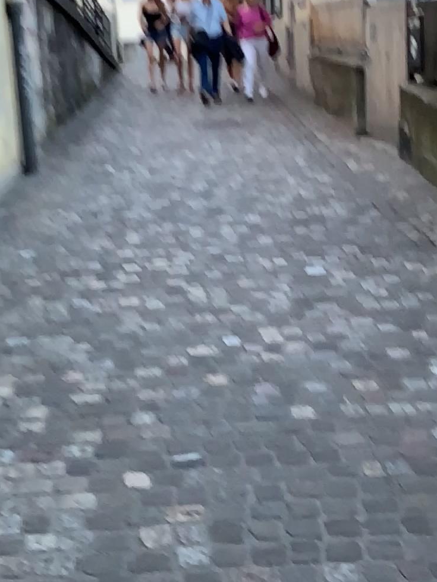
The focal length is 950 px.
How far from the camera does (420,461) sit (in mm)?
2902

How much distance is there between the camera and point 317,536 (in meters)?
2.50

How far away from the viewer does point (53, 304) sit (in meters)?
4.50

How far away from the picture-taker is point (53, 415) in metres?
3.27

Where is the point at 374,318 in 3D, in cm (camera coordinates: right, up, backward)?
(70, -12, -422)

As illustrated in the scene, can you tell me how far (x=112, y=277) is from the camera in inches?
193

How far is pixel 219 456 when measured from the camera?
295 cm

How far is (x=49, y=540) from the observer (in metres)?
2.51

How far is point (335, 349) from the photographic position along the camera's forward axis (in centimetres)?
385

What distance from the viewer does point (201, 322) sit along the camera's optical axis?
13.7ft
